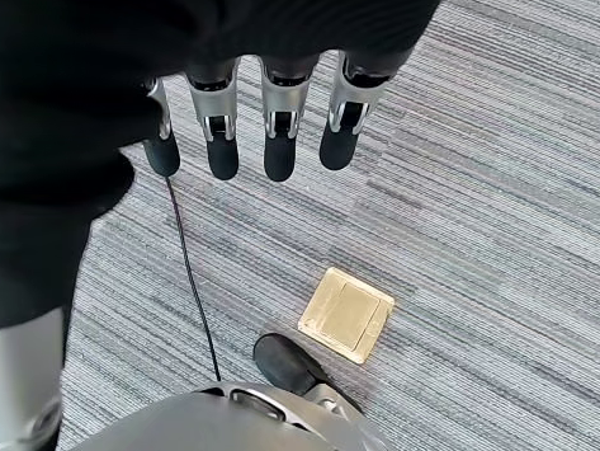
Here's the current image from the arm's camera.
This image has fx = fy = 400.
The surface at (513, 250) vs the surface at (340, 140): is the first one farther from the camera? Yes
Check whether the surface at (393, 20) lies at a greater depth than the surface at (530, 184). No
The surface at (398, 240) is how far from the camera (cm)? Relative to the camera, the surface at (398, 240) sits at a depth of 60.1 centimeters.
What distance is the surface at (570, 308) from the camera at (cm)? From the viewpoint of this photo, the surface at (570, 308) is 58.5 centimeters away.
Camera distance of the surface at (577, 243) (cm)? In this image, the depth of the surface at (577, 243) is roughly 60.8 centimeters.
